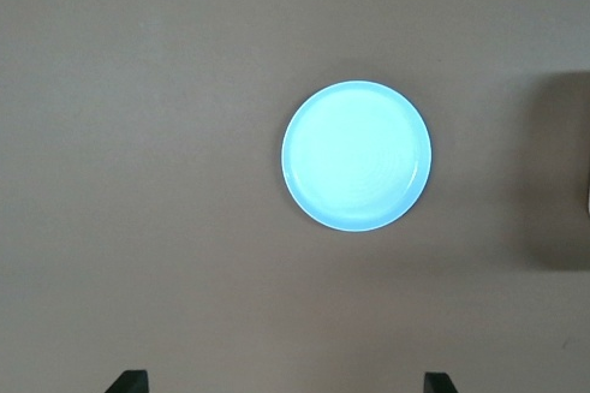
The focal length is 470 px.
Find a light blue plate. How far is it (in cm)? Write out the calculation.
Position in the image: (357, 146)
Edges: (323, 222), (390, 89)
Apparent size = √((390 - 323)² + (222 - 89)²) = 149 px
Actual size ≈ 18.3 cm
Depth = focal length × actual size / apparent size = 470 × 18.3 / 149 = 57.7 cm
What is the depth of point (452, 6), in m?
0.562
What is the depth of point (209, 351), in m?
0.640
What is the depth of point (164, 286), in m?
0.624
